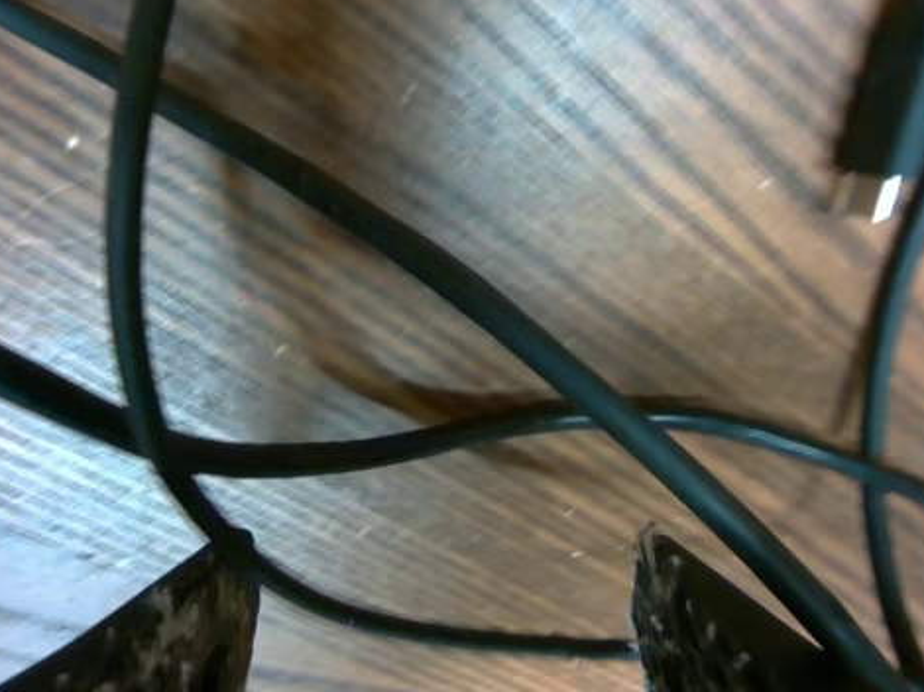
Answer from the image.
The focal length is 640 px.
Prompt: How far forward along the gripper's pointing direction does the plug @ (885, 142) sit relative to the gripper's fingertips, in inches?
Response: 1.1

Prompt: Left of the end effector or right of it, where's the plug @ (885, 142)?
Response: right

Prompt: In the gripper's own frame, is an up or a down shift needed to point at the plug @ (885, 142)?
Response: up

